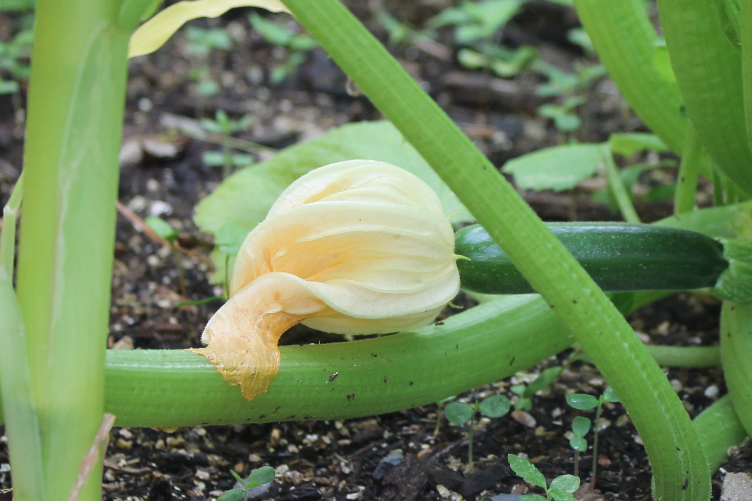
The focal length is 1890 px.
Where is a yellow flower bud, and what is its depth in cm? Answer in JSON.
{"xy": [334, 269], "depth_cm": 50.1}
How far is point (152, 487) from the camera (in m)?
0.542
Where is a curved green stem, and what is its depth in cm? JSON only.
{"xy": [464, 179], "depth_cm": 44.5}
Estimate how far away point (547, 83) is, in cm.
85.4
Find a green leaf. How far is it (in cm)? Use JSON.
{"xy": [301, 161], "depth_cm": 63.9}
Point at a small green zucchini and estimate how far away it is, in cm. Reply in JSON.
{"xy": [601, 260], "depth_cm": 53.9}
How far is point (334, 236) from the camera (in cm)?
49.5
